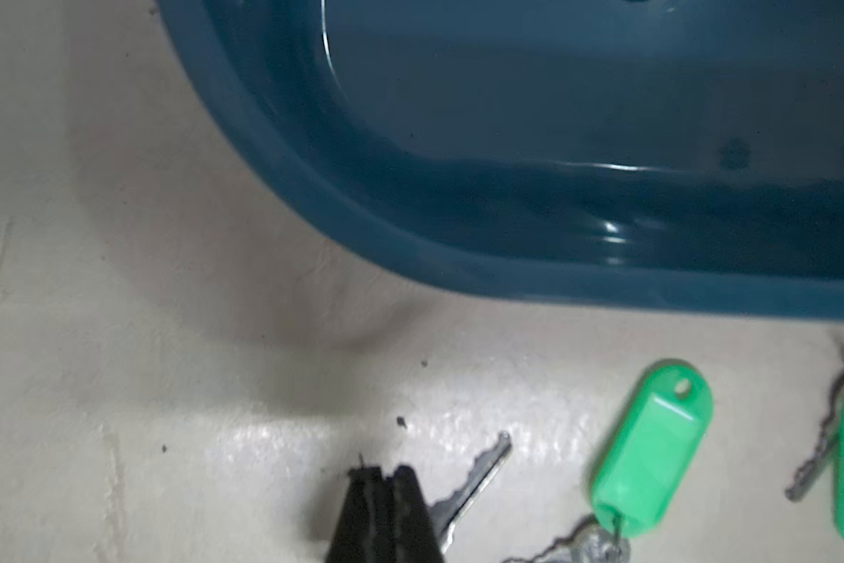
For my lab report, what is the width of the green key fob at (667, 417) in inches?
0.9 in.
From end to end, how long is the green key fob at (667, 417)?
A. 1.9 in
B. 1.0 in
A
